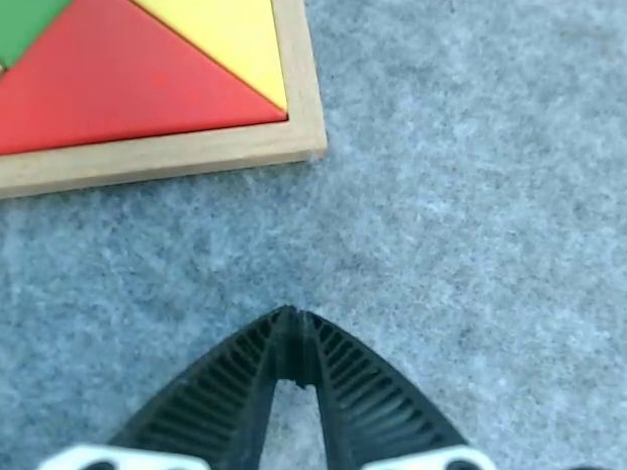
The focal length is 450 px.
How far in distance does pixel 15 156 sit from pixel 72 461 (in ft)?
0.280

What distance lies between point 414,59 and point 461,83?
0.056 feet

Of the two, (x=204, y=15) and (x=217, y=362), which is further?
(x=204, y=15)

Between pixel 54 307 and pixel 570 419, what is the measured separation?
15.1 centimetres

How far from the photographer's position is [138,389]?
125mm

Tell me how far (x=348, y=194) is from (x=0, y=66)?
0.332 feet

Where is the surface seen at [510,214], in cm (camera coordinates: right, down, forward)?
(6.1, -0.6, 14.1)

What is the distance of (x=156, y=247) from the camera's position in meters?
0.131

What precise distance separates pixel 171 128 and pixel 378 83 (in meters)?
0.064

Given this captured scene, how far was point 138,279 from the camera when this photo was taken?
0.129 meters

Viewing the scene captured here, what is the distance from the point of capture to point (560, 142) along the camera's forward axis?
0.478ft

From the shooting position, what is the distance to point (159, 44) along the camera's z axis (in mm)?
128

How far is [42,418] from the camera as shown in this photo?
0.402ft

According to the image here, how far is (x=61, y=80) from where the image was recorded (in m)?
0.125

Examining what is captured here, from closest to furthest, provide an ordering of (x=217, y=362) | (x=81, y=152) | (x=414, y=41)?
(x=217, y=362), (x=81, y=152), (x=414, y=41)

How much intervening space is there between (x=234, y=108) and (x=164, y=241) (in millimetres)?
42

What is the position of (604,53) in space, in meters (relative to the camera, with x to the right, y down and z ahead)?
(0.098, -0.061, 0.151)

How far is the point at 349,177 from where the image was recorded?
0.454ft

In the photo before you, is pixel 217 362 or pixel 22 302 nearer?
pixel 217 362

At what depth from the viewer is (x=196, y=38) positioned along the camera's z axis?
0.130 metres

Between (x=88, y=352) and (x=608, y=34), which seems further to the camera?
(x=608, y=34)

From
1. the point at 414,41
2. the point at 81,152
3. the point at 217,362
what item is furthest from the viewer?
the point at 414,41

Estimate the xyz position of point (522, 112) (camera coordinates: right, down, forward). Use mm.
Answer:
(67, -40, 146)
